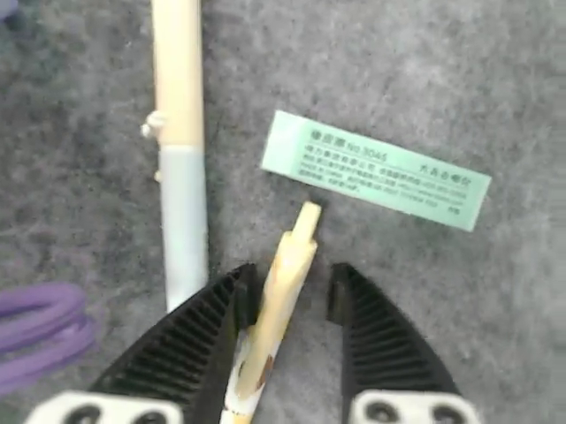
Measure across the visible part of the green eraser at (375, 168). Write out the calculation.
Actual size ≈ 1.6 cm
Edge pixels: (366, 200), (384, 142)
Apparent size = √((384 - 366)² + (200 - 142)²) = 61 px
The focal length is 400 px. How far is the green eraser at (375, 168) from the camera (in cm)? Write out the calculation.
Distance = focal length · actual size / apparent size = 400 · 1.6 / 61 = 10.5 cm
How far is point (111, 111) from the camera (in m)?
0.116
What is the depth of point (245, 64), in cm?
11.6
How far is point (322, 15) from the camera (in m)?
0.116
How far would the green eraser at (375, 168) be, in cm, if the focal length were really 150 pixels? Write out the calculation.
Distance = focal length · actual size / apparent size = 150 · 1.6 / 61 = 3.9 cm
